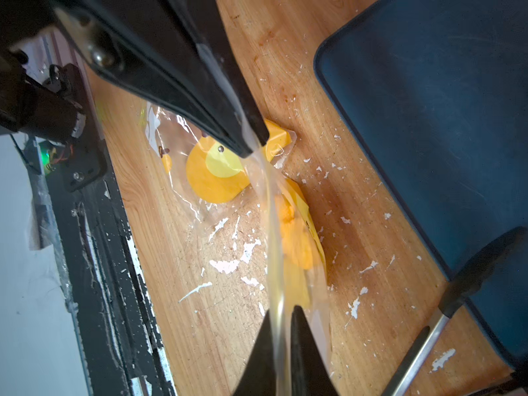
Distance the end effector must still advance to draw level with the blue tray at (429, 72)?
22.1 centimetres.
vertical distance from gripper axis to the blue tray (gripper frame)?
Up: 9.0 centimetres.
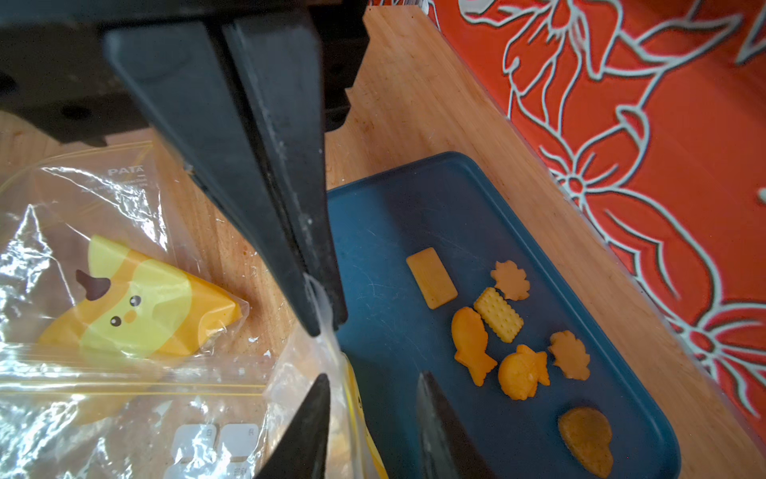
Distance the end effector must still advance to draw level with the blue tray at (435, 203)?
25.8 centimetres.
